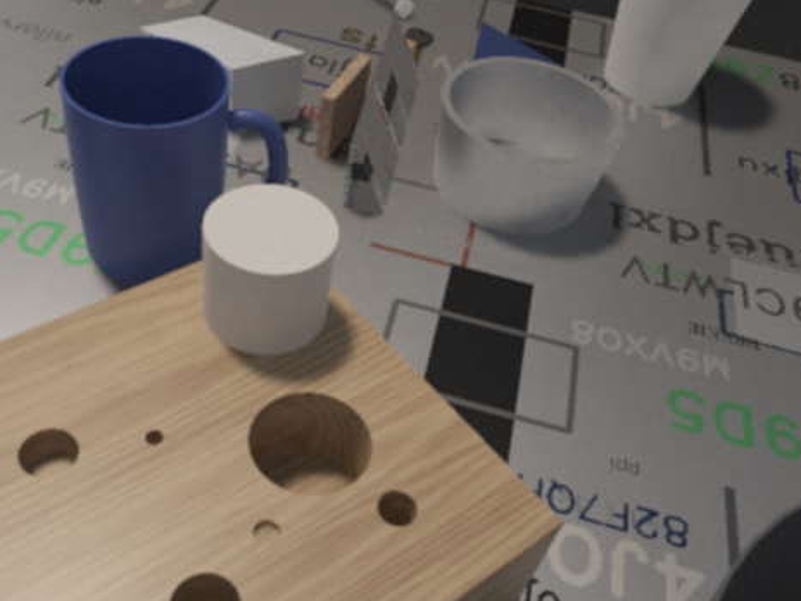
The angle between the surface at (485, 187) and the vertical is 7°.
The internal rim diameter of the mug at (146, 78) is 7 cm.
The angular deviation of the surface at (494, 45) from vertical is 0°.
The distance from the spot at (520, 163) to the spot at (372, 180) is 8 cm.
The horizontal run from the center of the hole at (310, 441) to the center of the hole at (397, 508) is 4 cm.
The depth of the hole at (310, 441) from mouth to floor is 4 cm.
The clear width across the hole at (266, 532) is 1 cm.
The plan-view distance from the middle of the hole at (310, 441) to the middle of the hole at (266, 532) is 4 cm.
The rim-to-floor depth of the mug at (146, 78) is 9 cm.
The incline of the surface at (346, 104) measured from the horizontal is 90°.
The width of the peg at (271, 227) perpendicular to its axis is 5 cm.
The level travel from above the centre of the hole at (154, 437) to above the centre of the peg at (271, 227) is 7 cm.
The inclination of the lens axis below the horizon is 44°.
